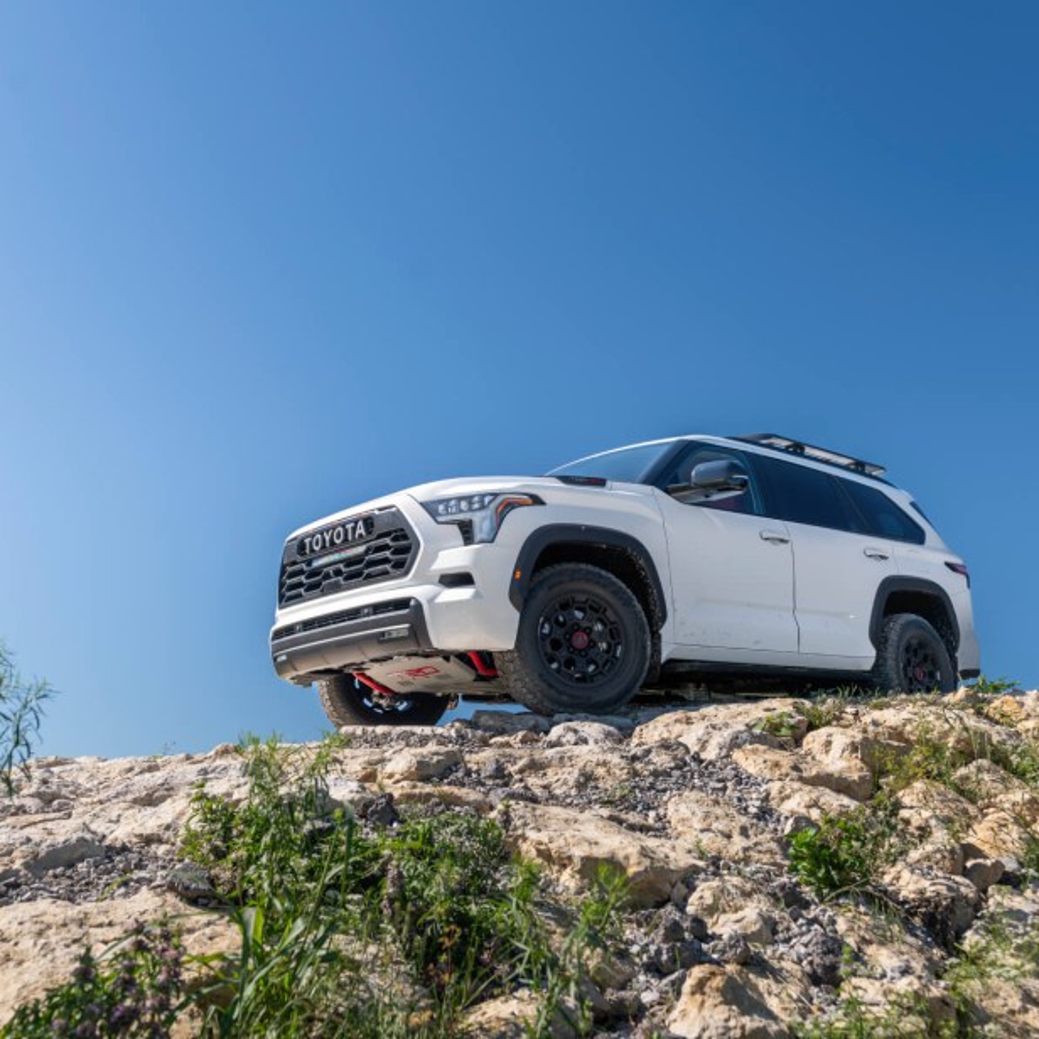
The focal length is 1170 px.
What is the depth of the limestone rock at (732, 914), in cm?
394.3
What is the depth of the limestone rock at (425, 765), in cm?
504.3
